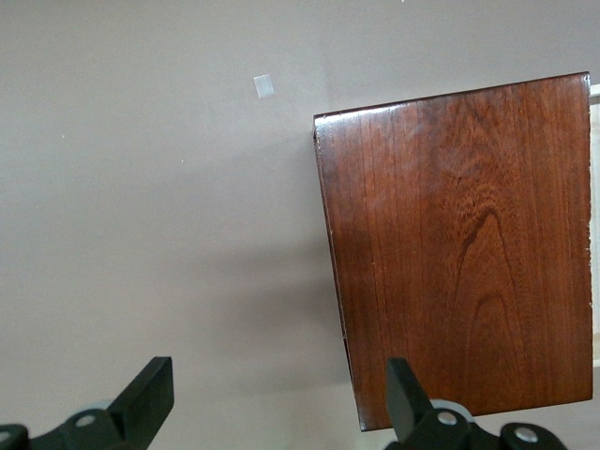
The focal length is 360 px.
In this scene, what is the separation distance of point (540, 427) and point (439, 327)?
0.297 m

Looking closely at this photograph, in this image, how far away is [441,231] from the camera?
1.180ft

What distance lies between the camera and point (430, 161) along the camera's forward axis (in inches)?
13.69

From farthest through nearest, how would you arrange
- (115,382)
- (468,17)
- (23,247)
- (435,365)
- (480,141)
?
(115,382), (23,247), (468,17), (435,365), (480,141)

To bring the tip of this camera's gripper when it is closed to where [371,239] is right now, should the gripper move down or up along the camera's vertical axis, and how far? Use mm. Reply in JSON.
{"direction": "up", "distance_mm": 52}

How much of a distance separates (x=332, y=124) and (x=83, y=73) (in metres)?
0.420

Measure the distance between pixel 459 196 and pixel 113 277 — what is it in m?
0.530

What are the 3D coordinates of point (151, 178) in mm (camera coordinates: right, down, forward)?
(-234, -78, 560)

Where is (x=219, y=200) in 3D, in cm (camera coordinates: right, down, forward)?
(-12.9, -4.5, 56.5)

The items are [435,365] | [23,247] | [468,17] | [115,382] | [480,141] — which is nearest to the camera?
[480,141]

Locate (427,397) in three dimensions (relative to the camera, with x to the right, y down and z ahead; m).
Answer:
(0.040, 0.055, 0.117)

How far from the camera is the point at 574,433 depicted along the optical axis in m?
0.633

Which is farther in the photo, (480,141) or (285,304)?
(285,304)

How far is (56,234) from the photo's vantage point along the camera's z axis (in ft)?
1.891

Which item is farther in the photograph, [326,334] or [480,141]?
[326,334]

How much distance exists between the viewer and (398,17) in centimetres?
51.7

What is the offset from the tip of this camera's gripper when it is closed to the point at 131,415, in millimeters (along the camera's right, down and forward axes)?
(-45, -2, -48)

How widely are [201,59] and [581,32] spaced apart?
1.805 feet

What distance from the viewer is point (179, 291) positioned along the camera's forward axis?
1.945 feet

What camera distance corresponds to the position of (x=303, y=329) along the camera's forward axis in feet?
1.978

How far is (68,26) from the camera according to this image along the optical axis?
1.706 ft

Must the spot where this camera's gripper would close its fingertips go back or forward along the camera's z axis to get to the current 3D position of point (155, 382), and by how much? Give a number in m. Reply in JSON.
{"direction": "back", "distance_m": 0.031}

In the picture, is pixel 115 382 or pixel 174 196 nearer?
pixel 174 196

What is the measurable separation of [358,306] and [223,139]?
32.9 centimetres

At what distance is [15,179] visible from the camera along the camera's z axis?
0.561 meters

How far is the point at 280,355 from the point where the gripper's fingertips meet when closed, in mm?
473

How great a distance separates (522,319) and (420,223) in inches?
6.00
